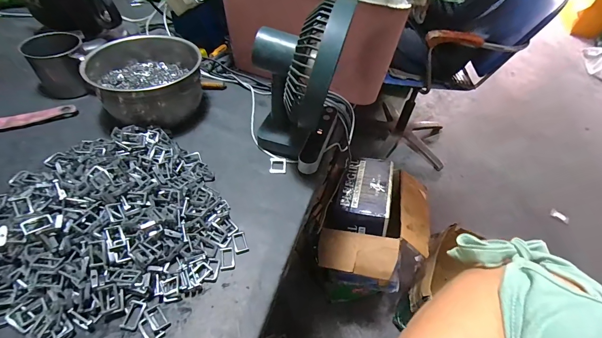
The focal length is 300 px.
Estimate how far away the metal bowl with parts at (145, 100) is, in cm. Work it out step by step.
Edge pixels: (79, 72), (200, 72)
Physical span ~ 19.6 cm
Span in pixels = 200 - 79 = 121 px
Distance = focal length * physical span / span in pixels = 300 * 19.6 / 121 = 48.6 cm
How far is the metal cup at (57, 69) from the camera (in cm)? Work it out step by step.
Edge pixels: (18, 49), (81, 49)
Physical span ~ 11.0 cm
Span in pixels = 81 - 18 = 63 px
Distance = focal length * physical span / span in pixels = 300 * 11.0 / 63 = 52.4 cm
